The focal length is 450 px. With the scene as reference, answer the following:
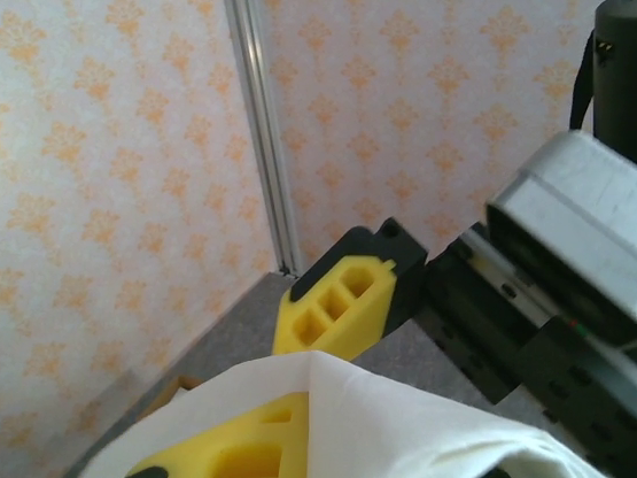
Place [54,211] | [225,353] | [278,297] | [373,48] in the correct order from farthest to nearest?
[278,297] → [225,353] → [373,48] → [54,211]

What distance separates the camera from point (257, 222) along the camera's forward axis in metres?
0.919

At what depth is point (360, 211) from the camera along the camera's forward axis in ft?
2.771

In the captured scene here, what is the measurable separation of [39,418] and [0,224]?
27.6 cm

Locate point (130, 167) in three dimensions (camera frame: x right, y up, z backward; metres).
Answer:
(-0.269, 0.102, -0.644)

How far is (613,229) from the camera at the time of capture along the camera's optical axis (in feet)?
0.299

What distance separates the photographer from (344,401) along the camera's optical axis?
81mm

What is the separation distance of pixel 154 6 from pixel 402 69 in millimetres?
358

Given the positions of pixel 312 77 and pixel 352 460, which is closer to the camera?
pixel 352 460

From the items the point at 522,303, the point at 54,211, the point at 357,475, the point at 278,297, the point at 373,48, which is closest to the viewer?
the point at 357,475

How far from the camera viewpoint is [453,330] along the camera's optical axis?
18.2 centimetres

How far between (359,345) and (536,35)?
1.762 feet

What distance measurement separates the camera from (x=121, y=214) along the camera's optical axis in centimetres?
64.9

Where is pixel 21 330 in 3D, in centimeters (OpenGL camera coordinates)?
(-37.5, -11.5, -56.4)

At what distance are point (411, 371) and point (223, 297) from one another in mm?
384

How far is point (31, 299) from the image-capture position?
56.6cm

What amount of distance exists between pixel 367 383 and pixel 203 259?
0.759 metres

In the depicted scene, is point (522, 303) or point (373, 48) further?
point (373, 48)

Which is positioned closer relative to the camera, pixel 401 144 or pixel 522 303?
pixel 522 303

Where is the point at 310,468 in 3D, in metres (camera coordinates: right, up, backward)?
(-0.001, -0.031, -0.061)

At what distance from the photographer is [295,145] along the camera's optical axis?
841mm

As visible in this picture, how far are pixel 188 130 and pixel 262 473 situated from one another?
0.707 m

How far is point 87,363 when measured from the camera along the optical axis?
65.4 cm
